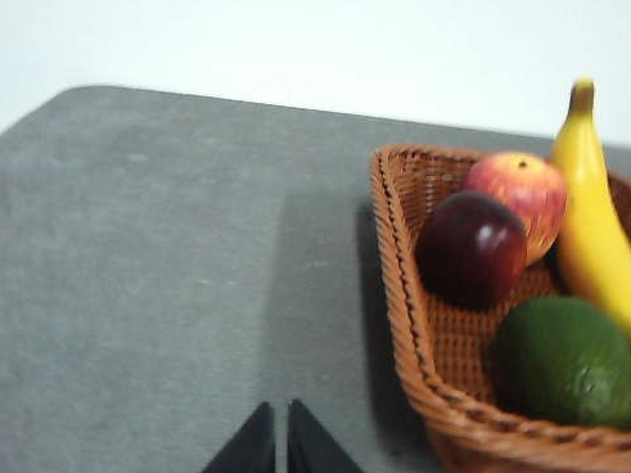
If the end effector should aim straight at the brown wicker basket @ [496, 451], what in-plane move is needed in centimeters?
Right by 7.5 centimeters, down by 5.9 centimeters
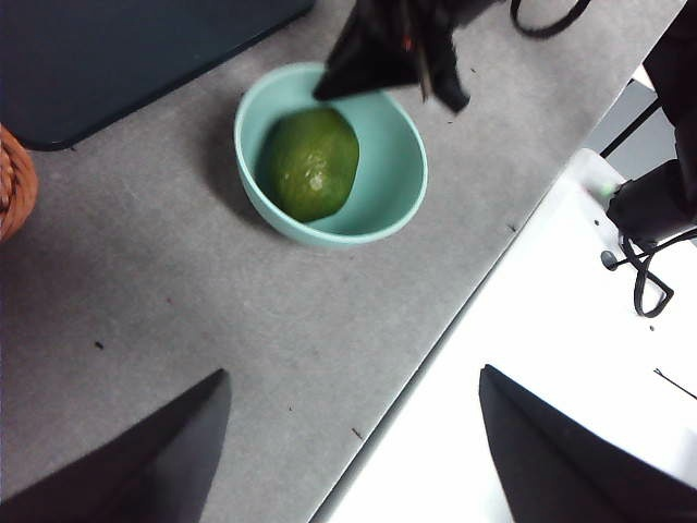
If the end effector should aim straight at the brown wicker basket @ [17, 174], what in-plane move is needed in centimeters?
Left by 15.5 centimeters, up by 2.9 centimeters
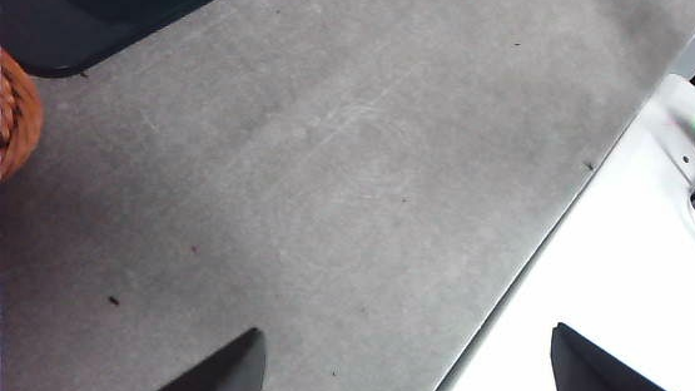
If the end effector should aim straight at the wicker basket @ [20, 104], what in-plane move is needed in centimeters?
Left by 15.5 centimeters, up by 2.9 centimeters
